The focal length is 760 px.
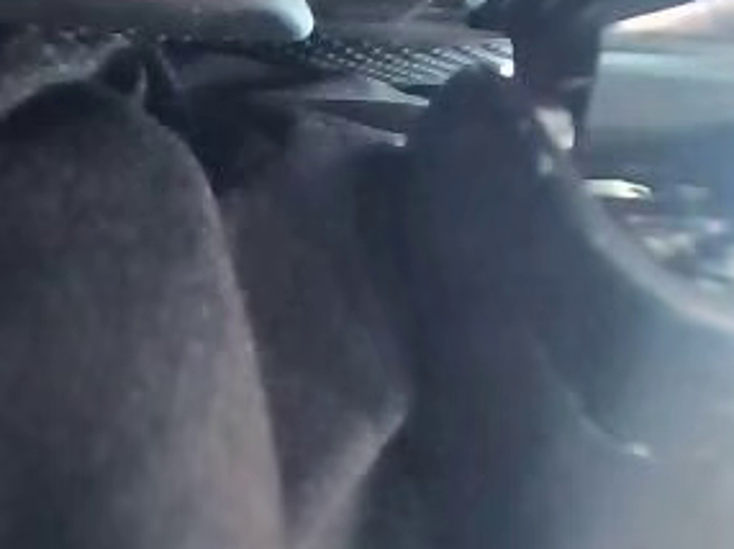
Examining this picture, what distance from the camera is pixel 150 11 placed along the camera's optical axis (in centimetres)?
5.9

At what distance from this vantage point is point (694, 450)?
2.45 inches

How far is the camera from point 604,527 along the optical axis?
6.6cm

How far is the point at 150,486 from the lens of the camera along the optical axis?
0.054m

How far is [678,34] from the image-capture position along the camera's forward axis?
0.216 feet

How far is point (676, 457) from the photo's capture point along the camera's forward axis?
2.46 inches

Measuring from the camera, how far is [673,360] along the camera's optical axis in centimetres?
5.9

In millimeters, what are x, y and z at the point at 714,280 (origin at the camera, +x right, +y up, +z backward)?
(24, 0, -60)

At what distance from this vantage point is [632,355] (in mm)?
59

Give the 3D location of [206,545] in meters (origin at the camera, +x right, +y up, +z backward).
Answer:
(-0.012, -0.020, -0.055)

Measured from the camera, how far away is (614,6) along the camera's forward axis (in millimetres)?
64
